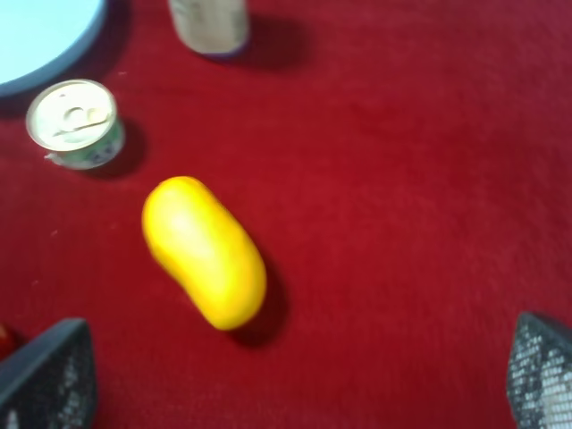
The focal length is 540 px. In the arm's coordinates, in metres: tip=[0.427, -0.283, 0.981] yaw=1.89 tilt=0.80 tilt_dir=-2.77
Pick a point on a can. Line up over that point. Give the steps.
Can: at (72, 121)
Where the gripper would land: (314, 419)
Gap right in the picture ≈ -0.181 m
Gap up in the picture ≈ 0.218 m
Picture right, in the arm's axes = (cos(yaw), sin(yaw)) = (cos(1.89), sin(1.89)) = (-0.314, 0.949)
Picture up, in the arm's axes = (-sin(yaw), cos(yaw)) = (-0.949, -0.314)
Move = gap right × picture right + gap up × picture up = -0.181 × (-0.314, 0.949) + 0.218 × (-0.949, -0.314) = (-0.150, -0.240) m
Goal = tip + move = (0.427, -0.283) + (-0.150, -0.240) = (0.277, -0.523) m
Length of the move = √((-0.150)² + (-0.240)²) = 0.283 m
Lined up before the move (within 0.02 m)? 0.283 ≥ 0.02, so no
